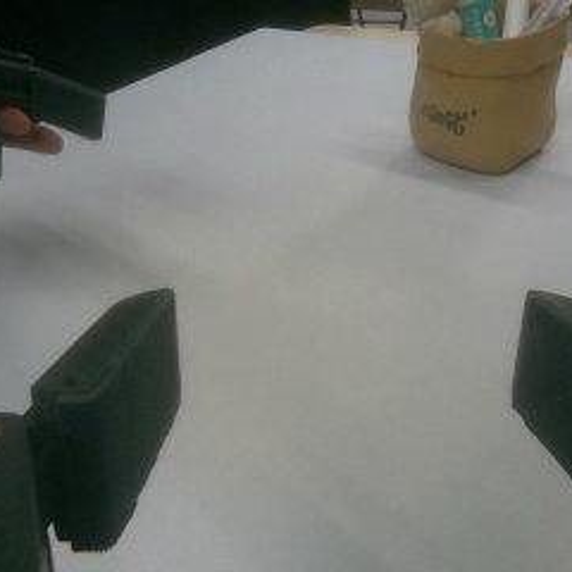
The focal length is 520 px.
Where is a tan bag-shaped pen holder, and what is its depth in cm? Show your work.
Pixel: (485, 89)
Edge pixels: (416, 78), (553, 97)
Size in the image = sqrt((553 - 416)^2 + (97 - 78)^2) = 138 px
True size: about 7.5 cm
Distance = focal length * true size / size in the image = 520 * 7.5 / 138 = 28.3 cm
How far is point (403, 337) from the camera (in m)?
0.219
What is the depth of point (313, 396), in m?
0.203
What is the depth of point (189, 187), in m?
0.352
